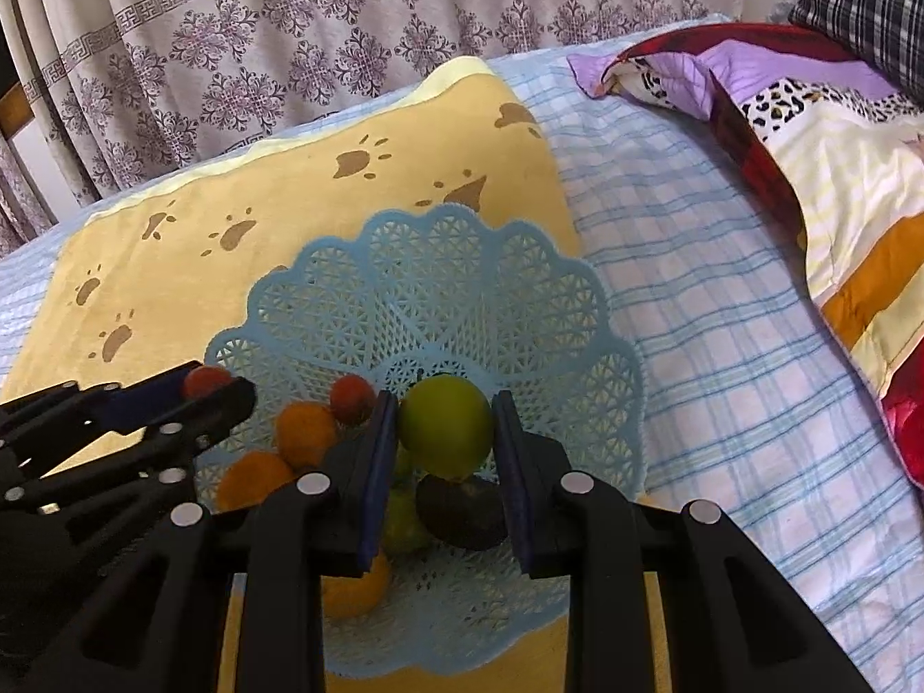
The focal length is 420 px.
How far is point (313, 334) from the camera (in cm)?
23.4
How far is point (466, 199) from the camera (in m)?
0.307
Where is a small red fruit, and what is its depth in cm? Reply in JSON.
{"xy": [351, 395], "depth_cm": 19.8}
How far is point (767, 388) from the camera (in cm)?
16.4
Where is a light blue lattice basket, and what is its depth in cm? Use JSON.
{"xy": [432, 293], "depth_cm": 22.9}
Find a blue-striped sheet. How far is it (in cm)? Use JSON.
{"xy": [761, 420], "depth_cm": 15.6}
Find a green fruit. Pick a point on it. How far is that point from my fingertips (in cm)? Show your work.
Where the fingertips would meet: pixel (444, 415), depth ≈ 12.9 cm
Green fruit: pixel (444, 411), depth ≈ 11.0 cm
Ahead = object depth − fingertip depth = 11.0 − 12.9 = -1.9 cm
Right of the fingertips ≈ 0.0 cm
Down from the fingertips ≈ -0.6 cm
Total distance = √(ahead² + right² + down²) = √((-1.9)² + 0.0² + (-0.6)²) = 2.0 cm
